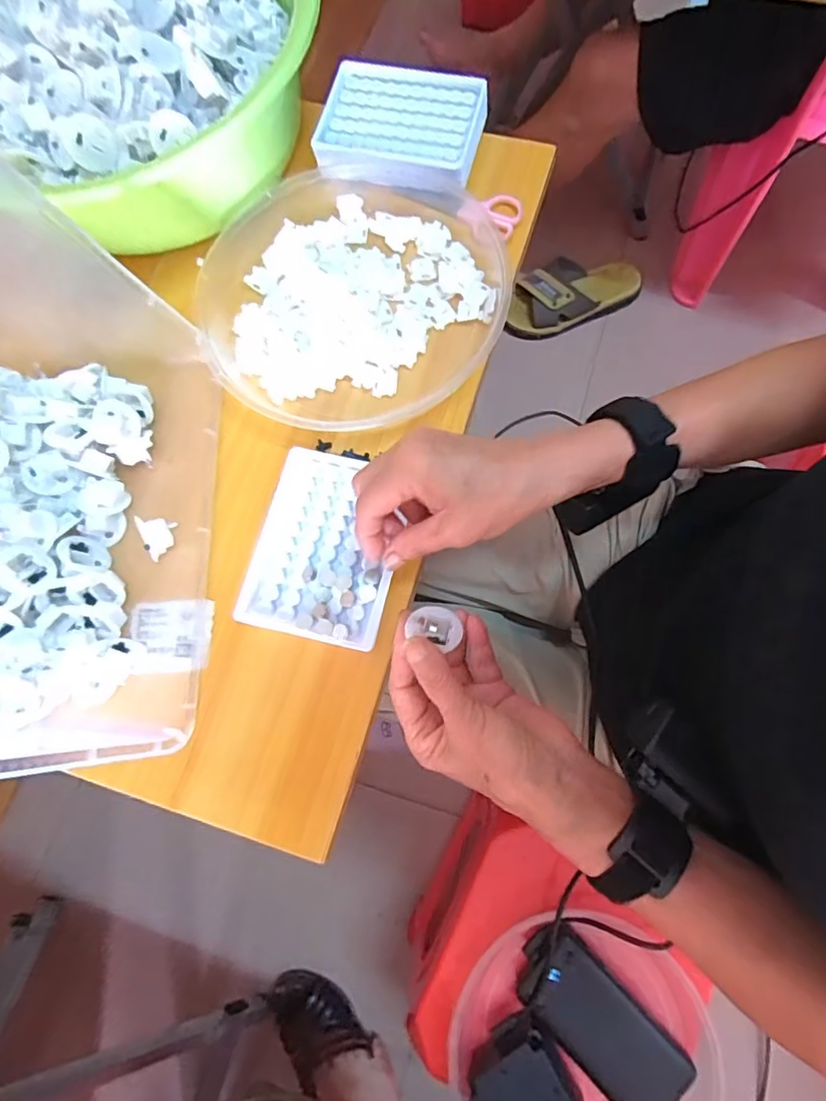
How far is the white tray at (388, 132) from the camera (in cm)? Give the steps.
Edge pixels: (319, 117), (481, 139)
Physical size ~ 13.9 cm
Size in pixels = sqrt((481 - 319)**2 + (139 - 117)**2) = 163 px
Focal length ~ 540 px
Depth = focal length * physical size / size in pixels = 540 * 13.9 / 163 = 46.0 cm
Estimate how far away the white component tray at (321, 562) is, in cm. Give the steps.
Edge pixels: (348, 455), (301, 637)
Physical size ~ 13.2 cm
Size in pixels = sqrt((348 - 301)**2 + (637 - 455)**2) = 188 px
Depth = focal length * physical size / size in pixels = 540 * 13.2 / 188 = 37.9 cm
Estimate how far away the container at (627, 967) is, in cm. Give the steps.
Edge pixels: (451, 1016), (716, 1016)
Physical size ~ 23.5 cm
Size in pixels = 716 - 451 = 265 px
Depth = focal length * physical size / size in pixels = 540 * 23.5 / 265 = 47.9 cm
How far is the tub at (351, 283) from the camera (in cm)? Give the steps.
Edge pixels: (194, 299), (509, 299)
Physical size ~ 24.8 cm
Size in pixels = 509 - 194 = 315 px
Depth = focal length * physical size / size in pixels = 540 * 24.8 / 315 = 42.5 cm
